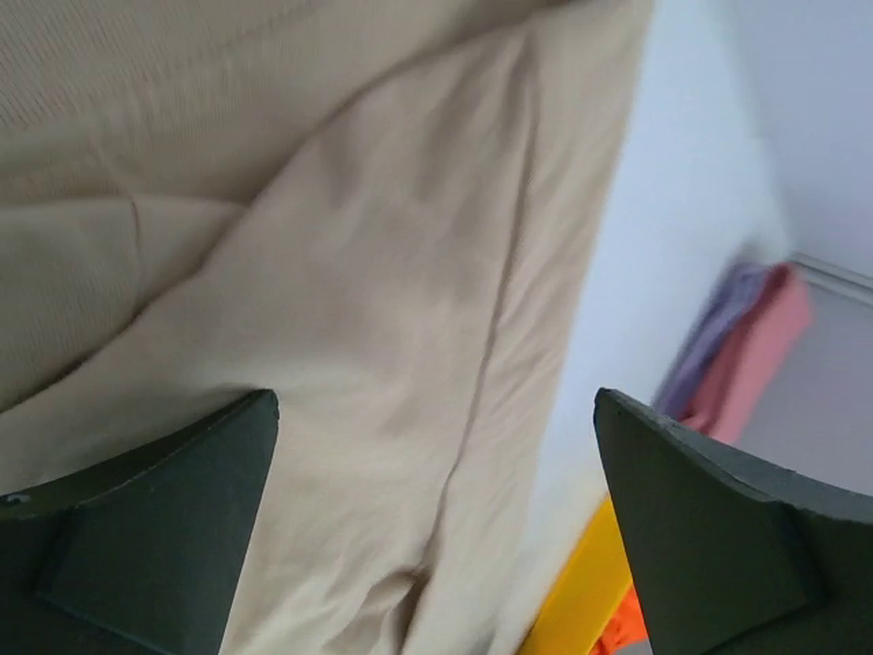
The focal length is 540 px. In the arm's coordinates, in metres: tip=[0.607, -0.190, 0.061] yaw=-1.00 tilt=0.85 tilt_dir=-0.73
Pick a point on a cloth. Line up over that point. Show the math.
Cloth: at (382, 246)
Spot straight below the gripper: (364, 351)
Error right in the image ≈ 0.016 m
Error up in the image ≈ 0.028 m
Image right, in the arm's axes = (cos(yaw), sin(yaw)) = (cos(-1.00), sin(-1.00)) = (0.540, -0.841)
Image up, in the arm's axes = (-sin(yaw), cos(yaw)) = (0.841, 0.540)
Move = error right · image right + error up · image up = 0.016 · (0.540, -0.841) + 0.028 · (0.841, 0.540) = (0.032, 0.002) m
Goal = tip + move = (0.607, -0.190) + (0.032, 0.002) = (0.639, -0.188) m
Distance to move = √(0.032² + 0.002²) = 0.032 m
Lined up to begin with (within 0.02 m)? 0.032 ≥ 0.02, so no
